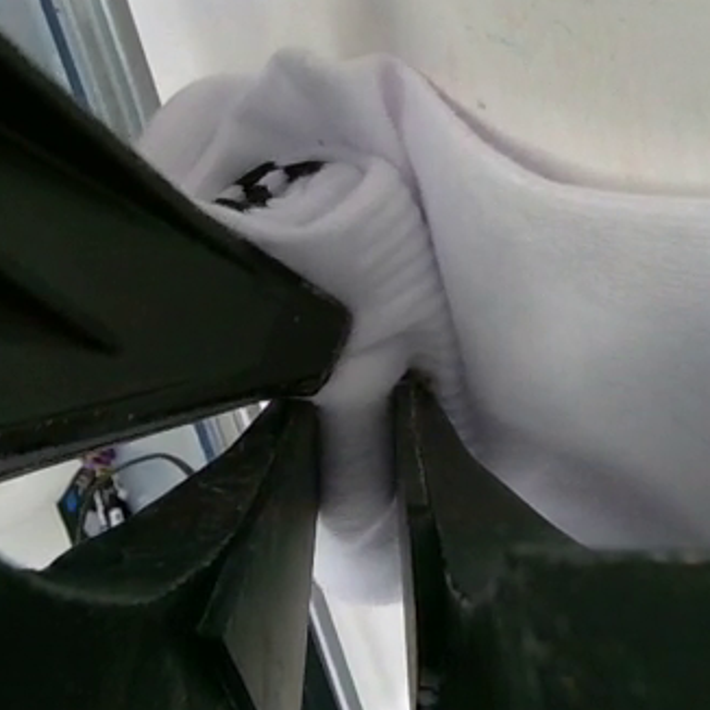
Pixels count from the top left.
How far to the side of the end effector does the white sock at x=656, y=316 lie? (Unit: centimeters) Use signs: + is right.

4.0

